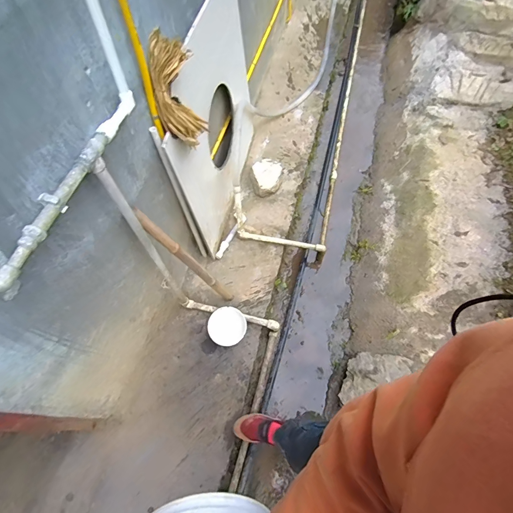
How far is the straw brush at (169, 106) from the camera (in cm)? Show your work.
Opposite edges: (159, 29), (185, 143)
True size across the view ≈ 32.5 cm
Size in the image = √((185 - 159)² + (143 - 29)²) = 117 px
Focal length ≈ 340 px
Distance from the camera = focal length · true size / size in the image = 340 · 32.5 / 117 = 94.4 cm
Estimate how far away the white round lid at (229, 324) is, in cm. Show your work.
Opposite edges: (227, 306), (227, 347)
True size across the view ≈ 17.1 cm
Size in the image = 347 - 306 = 41 px
Distance from the camera = focal length · true size / size in the image = 340 · 17.1 / 41 = 141.8 cm
